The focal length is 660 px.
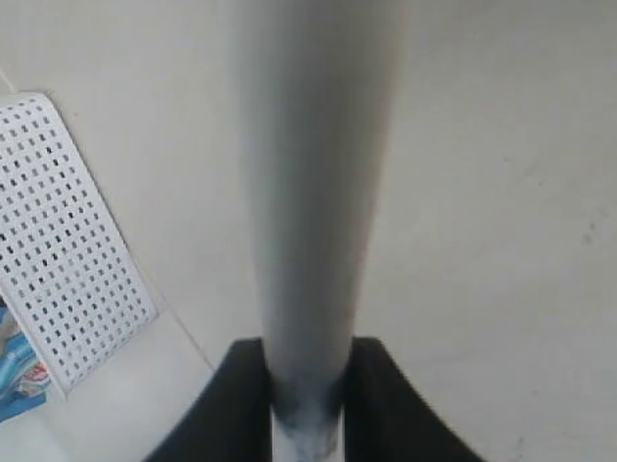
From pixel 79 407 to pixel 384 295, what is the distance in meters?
0.858

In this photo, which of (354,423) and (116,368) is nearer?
(354,423)

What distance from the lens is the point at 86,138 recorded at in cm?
44.3

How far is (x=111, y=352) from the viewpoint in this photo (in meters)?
0.498

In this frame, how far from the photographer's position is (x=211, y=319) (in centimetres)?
44.0

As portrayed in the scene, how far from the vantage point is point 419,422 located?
8.7cm

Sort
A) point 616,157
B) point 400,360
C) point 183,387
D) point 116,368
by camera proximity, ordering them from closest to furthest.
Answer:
point 616,157, point 400,360, point 183,387, point 116,368

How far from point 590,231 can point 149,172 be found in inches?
10.73

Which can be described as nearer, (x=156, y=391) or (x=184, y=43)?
(x=184, y=43)

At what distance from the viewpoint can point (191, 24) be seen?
0.286 m

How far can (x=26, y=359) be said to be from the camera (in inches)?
18.35

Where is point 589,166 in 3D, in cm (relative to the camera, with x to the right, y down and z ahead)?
(7.6, -1.7, 18.0)

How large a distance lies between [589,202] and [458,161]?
4.3 cm

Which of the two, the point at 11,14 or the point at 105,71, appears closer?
the point at 105,71

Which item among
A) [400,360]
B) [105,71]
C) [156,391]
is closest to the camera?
[400,360]

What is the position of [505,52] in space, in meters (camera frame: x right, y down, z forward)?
(0.054, -0.049, 0.181)

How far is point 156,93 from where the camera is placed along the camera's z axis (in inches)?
13.40

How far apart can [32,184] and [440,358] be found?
30.3 centimetres

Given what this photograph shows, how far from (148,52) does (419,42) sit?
17.2 centimetres

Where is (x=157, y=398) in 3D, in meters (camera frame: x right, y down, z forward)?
(-0.147, 0.163, 0.647)

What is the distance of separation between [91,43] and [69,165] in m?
0.115

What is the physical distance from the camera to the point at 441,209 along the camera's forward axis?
228 mm

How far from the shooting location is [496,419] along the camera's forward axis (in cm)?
26.6
